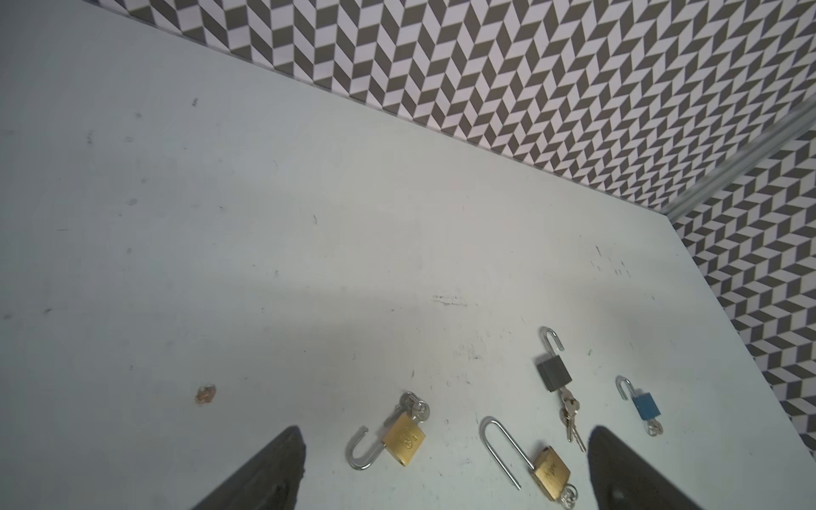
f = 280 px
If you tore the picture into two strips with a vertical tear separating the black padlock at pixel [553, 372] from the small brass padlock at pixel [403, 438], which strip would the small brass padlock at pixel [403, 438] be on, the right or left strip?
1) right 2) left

2)

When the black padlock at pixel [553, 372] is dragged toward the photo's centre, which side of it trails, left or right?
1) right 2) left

1)

